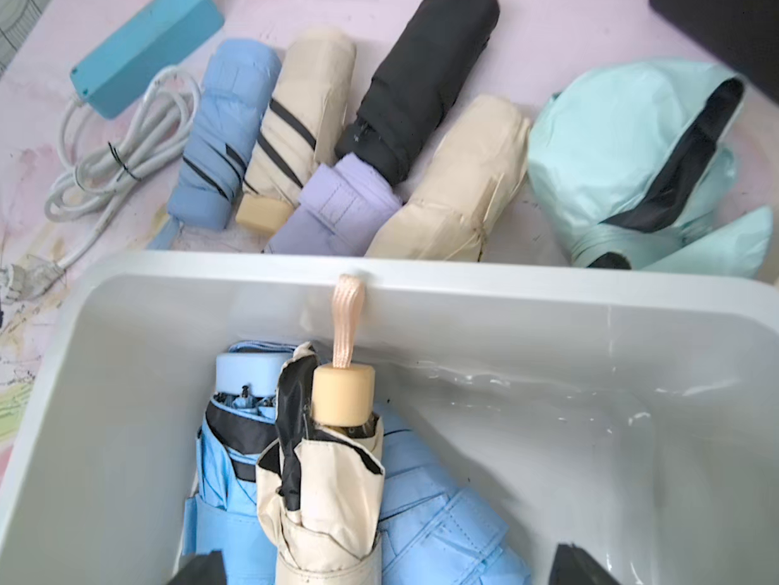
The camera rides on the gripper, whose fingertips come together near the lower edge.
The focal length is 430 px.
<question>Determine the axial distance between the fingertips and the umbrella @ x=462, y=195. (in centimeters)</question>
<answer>20.2 cm</answer>
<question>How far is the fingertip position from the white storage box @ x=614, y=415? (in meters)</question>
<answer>0.213 m</answer>
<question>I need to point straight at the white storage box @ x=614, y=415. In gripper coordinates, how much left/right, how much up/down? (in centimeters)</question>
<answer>right: 13.8 cm, down: 6.9 cm</answer>
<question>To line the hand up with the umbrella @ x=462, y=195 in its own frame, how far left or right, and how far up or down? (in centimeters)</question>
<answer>right: 4.6 cm, up: 4.2 cm</answer>
